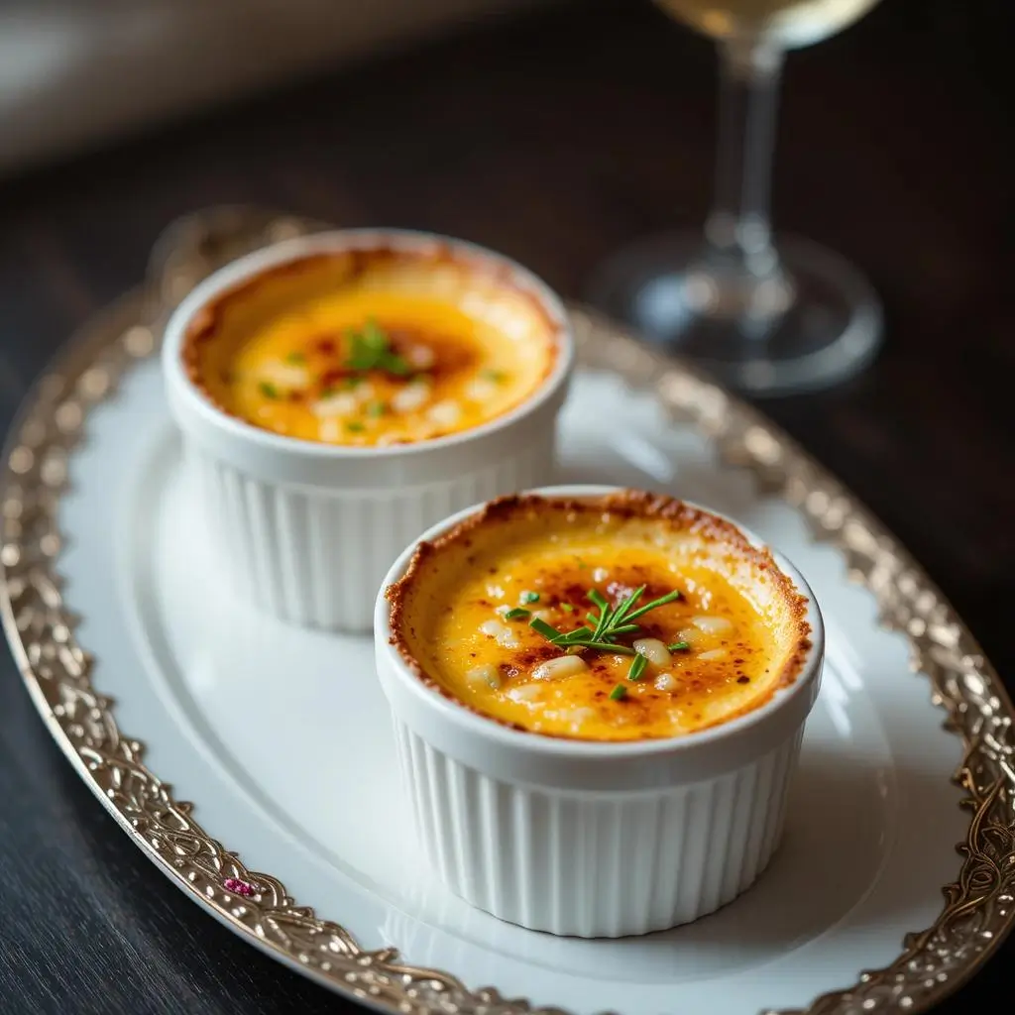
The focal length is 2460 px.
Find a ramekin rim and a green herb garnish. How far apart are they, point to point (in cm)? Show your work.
Ramekin rim: pixel (590, 745), depth ≈ 45.8 cm
Green herb garnish: pixel (605, 623), depth ≈ 49.2 cm
Difference across the image ≈ 2.1 cm
Depth difference = 49.2 − 45.8 = 3.4 cm
Distance = √(difference across the image² + depth difference²) = √(2.1² + 3.4²) = 4.0 cm
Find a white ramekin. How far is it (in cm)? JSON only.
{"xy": [593, 800], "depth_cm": 46.3}
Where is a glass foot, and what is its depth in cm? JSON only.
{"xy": [747, 319], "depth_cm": 72.0}
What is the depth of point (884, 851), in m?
0.490
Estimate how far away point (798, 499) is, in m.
0.590
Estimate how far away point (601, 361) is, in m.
0.650
